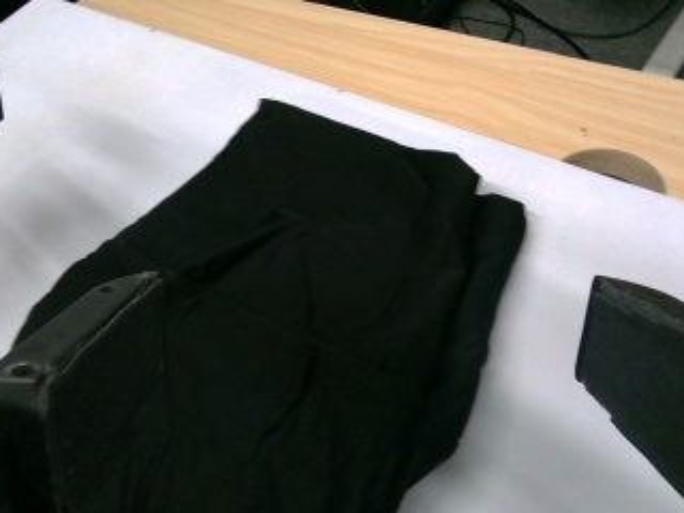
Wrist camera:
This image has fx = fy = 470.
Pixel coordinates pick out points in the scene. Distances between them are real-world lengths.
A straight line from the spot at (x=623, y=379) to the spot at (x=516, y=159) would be 15.9cm long.
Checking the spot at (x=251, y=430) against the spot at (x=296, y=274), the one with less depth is the spot at (x=251, y=430).
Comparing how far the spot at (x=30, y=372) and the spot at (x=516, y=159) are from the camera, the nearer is the spot at (x=30, y=372).
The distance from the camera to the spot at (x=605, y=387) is 8.5cm.
